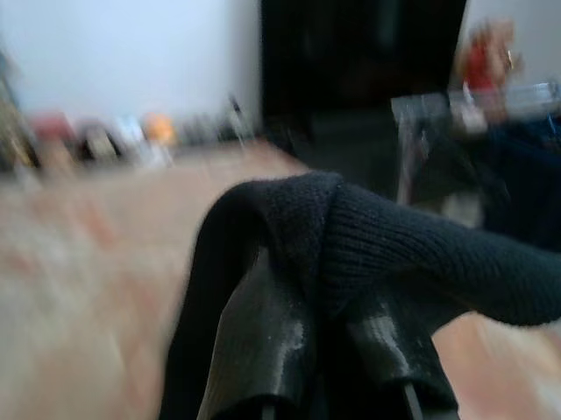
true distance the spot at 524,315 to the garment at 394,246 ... 29mm
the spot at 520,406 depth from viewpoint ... 248mm
